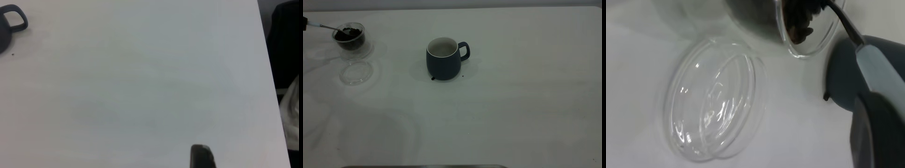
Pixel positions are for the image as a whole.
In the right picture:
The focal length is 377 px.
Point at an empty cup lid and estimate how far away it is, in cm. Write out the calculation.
Location: (714, 98)
Edge pixels: (695, 162), (735, 41)
Apparent size = sqrt((735 - 695)**2 + (162 - 41)**2) = 127 px
Real size ~ 9.4 cm
Distance from the camera = focal length * real size / apparent size = 377 * 9.4 / 127 = 27.9 cm
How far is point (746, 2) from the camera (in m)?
0.20
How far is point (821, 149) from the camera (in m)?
0.48
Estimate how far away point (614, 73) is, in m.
0.21
